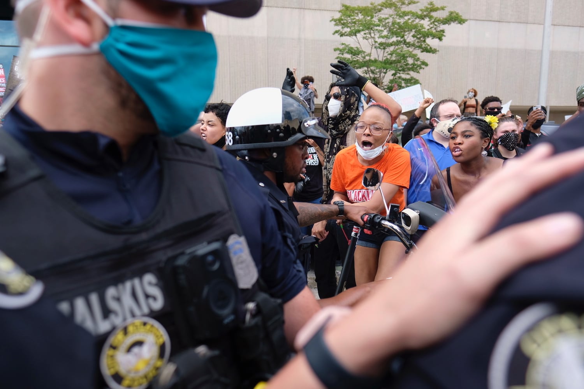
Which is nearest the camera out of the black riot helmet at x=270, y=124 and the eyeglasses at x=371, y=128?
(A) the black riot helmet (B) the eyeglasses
(A) the black riot helmet
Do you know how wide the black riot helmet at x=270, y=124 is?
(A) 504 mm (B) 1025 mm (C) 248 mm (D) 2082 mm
(C) 248 mm
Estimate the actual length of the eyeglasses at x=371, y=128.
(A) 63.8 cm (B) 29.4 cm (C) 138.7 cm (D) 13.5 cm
(D) 13.5 cm
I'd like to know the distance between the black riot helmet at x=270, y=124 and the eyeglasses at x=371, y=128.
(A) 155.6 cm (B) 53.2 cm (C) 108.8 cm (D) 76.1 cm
(D) 76.1 cm
